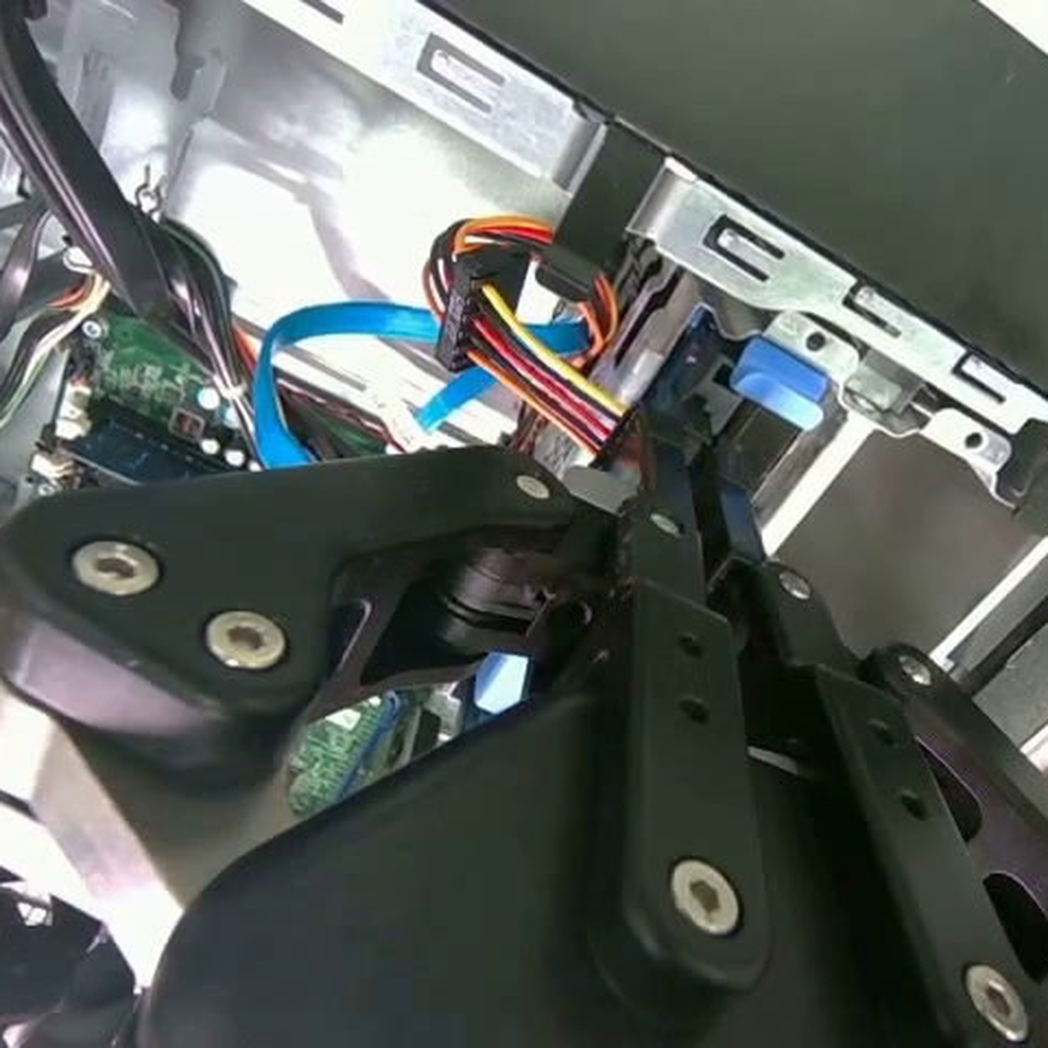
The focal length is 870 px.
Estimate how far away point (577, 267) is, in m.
0.133
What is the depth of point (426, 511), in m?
0.099
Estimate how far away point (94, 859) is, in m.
0.068
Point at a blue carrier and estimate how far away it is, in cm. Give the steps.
Position in the image: (776, 372)
Edges: (738, 359), (822, 405)
Span in pixels = √((822 - 738)² + (405 - 359)²) = 96 px
Real span ≈ 1.7 cm
Distance from the camera = focal length × real span / span in pixels = 870 × 1.7 / 96 = 15.4 cm
